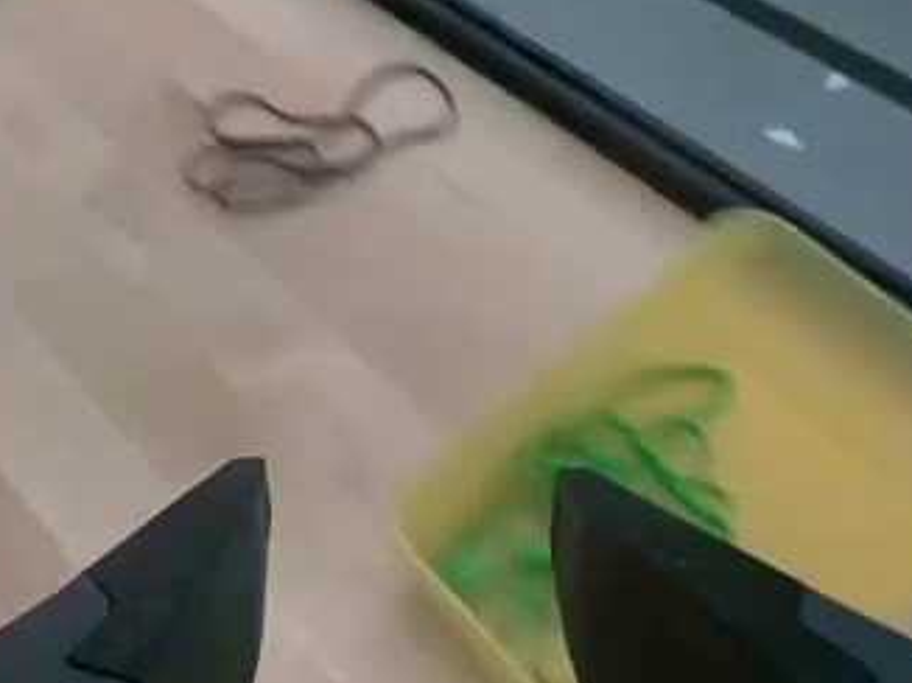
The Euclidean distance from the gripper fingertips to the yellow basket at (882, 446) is 0.310 m.
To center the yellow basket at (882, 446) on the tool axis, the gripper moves 0.200 m right and 0.103 m down.
